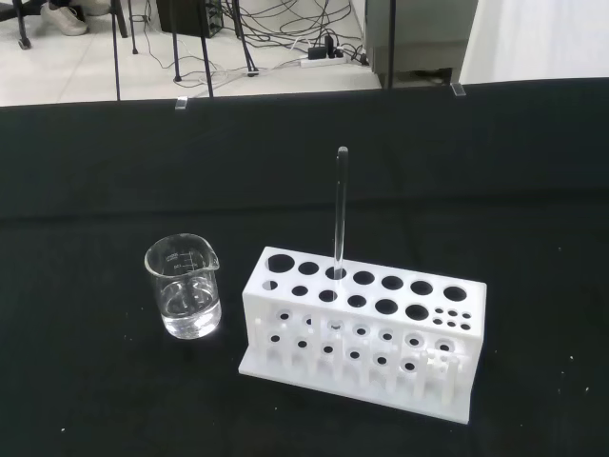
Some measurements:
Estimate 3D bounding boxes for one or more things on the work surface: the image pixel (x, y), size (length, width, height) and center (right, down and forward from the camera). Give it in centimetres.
- white test tube rack: [401, 339], [22.5, 9.7, 9.0], [5.5, 10.2, 58.1] cm
- clear glass beaker: [182, 268], [6.8, 6.7, 9.9], [-12.6, 6.3, 62.7] cm

